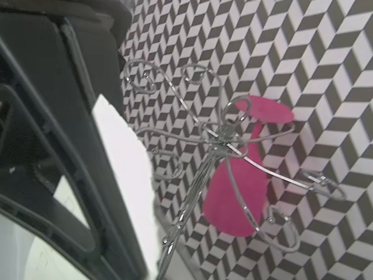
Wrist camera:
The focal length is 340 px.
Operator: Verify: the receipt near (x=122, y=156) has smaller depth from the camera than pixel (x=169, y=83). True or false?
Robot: True.
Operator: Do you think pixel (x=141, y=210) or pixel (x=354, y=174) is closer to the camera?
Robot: Pixel (x=141, y=210).
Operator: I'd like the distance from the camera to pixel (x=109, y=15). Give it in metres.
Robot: 0.146 m.
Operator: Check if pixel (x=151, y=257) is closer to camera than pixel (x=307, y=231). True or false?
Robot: True.
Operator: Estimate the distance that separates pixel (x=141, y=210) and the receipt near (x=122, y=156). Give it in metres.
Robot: 0.016 m.
